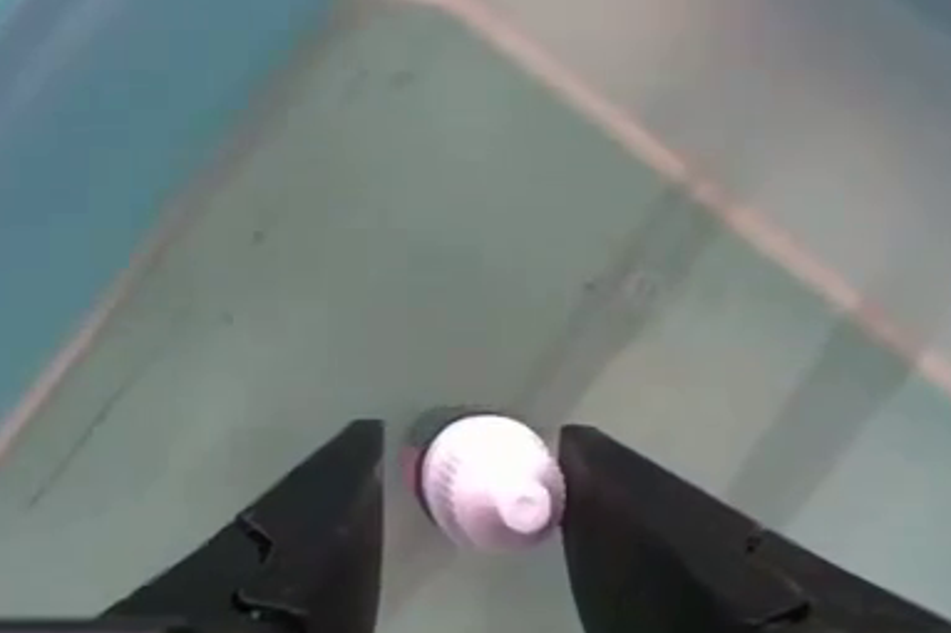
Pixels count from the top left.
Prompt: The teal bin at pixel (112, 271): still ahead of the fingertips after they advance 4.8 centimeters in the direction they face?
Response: no

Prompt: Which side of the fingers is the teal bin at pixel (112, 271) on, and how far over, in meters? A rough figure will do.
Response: left 0.06 meters

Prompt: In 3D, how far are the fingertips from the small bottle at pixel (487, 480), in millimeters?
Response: 8 millimeters

